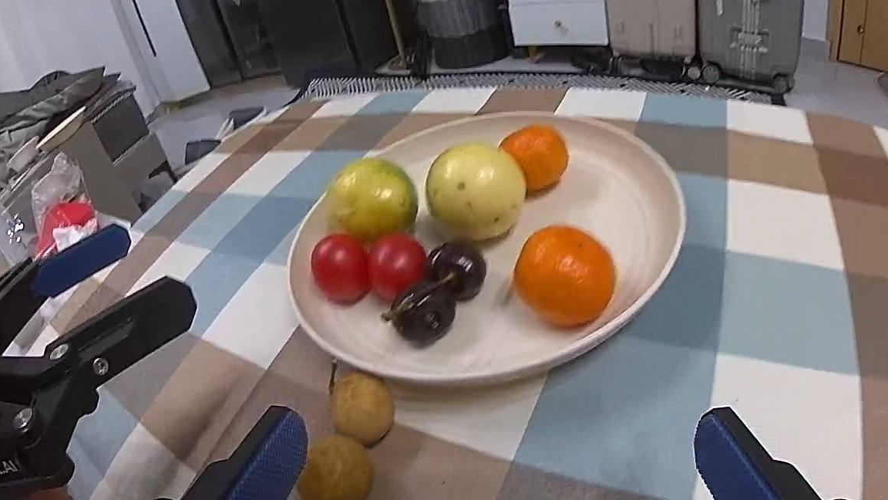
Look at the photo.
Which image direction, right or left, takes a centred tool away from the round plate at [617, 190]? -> Left.
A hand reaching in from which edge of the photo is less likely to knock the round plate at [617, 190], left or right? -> Left.
